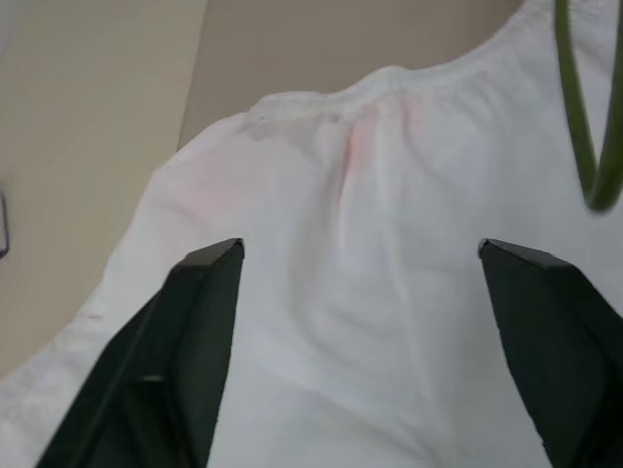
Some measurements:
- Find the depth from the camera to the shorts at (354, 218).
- 24.2 cm
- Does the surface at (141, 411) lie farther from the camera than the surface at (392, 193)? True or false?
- false
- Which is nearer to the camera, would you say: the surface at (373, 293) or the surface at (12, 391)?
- the surface at (373, 293)
